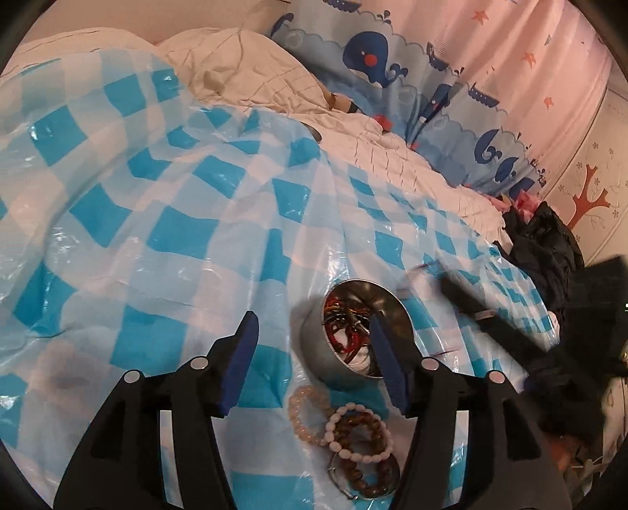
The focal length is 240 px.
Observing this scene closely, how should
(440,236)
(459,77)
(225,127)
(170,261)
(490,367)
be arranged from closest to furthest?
(170,261)
(490,367)
(225,127)
(440,236)
(459,77)

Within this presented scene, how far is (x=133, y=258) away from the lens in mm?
149

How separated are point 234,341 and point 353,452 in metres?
0.145

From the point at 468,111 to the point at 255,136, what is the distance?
94.3 centimetres

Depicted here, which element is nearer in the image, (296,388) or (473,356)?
(296,388)

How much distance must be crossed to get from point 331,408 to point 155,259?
7.40 inches

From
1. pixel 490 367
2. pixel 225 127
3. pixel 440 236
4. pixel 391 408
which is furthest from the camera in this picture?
pixel 440 236

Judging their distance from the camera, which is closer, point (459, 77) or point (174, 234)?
point (174, 234)

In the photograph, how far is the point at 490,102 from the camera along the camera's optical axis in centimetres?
66.3

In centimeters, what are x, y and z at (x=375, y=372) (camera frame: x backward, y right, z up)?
(-20.8, 6.1, -11.2)

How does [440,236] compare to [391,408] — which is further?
[440,236]

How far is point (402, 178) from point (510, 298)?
0.489 meters

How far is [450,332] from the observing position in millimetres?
276

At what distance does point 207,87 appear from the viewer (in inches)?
18.62

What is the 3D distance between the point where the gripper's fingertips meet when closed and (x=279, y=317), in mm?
63

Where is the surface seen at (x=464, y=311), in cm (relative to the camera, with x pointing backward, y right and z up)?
(-31.2, 23.4, -8.6)

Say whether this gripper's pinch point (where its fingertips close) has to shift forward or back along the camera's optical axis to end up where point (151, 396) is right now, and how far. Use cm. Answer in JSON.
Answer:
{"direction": "back", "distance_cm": 7.1}

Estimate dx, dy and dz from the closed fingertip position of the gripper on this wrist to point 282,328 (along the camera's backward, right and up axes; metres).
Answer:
(-0.053, -0.023, -0.023)

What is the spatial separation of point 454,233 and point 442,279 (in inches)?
9.12

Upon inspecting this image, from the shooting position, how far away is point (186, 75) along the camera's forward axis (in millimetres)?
390

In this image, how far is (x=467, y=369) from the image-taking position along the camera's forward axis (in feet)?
0.803

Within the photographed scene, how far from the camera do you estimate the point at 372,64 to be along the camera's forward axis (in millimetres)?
721

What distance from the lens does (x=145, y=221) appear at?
17.1cm

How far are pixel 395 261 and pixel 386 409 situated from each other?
8.57 inches

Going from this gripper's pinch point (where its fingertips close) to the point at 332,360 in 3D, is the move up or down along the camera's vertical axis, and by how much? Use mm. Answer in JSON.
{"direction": "down", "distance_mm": 45}

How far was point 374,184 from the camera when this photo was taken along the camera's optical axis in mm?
544

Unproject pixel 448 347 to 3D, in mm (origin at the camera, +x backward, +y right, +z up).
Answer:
(-257, 174, -118)
